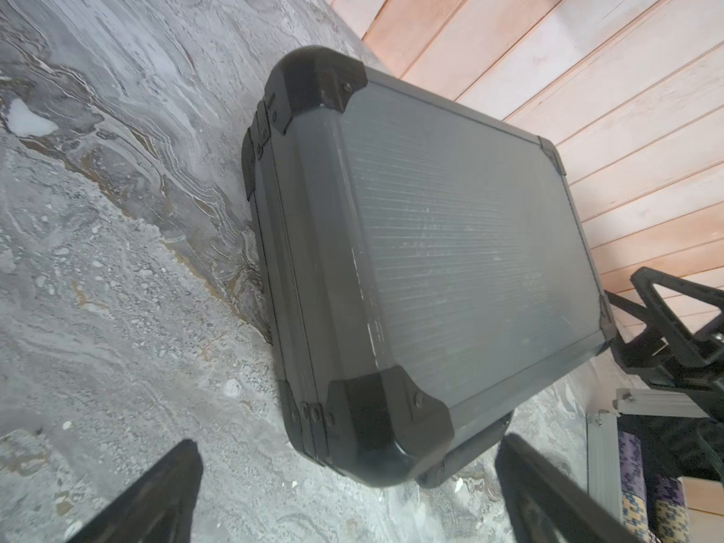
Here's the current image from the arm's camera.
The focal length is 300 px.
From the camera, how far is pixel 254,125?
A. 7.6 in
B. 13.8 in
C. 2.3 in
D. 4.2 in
A. 7.6 in
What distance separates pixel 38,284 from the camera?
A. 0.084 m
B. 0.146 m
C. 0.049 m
B. 0.146 m
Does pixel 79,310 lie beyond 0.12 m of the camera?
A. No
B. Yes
B. Yes
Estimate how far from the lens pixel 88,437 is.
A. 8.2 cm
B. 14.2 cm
B. 14.2 cm
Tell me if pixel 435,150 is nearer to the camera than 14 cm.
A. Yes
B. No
B. No
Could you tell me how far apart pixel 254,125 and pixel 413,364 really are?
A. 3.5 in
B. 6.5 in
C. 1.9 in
B. 6.5 in
